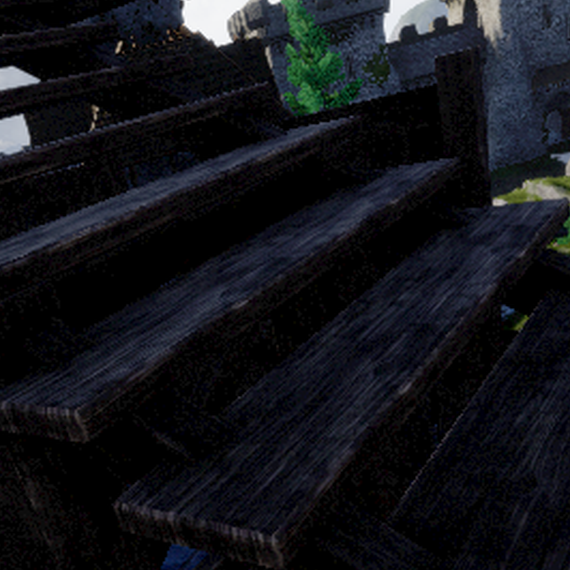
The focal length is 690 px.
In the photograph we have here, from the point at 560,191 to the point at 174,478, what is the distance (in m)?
38.8

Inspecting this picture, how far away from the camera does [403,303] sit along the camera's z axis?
1733 millimetres

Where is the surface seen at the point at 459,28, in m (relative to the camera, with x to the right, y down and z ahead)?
(15.72, -22.57, 70.43)

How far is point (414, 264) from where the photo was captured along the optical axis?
79.8 inches

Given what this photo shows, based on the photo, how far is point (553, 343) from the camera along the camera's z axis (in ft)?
6.00

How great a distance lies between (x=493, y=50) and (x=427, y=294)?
229 ft

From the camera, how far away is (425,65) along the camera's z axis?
66.6m

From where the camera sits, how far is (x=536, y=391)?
5.27 ft

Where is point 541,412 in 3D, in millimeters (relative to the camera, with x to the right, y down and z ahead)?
(553, 289, 1512)

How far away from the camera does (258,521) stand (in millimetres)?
959

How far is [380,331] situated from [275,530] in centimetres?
73

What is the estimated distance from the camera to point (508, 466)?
134 centimetres

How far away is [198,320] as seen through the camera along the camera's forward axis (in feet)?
4.50

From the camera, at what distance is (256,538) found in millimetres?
932

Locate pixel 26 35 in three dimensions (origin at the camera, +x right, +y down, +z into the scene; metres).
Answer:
(-0.95, -0.88, 2.64)

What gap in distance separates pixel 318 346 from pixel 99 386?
0.59 meters

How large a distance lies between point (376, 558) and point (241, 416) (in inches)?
15.0
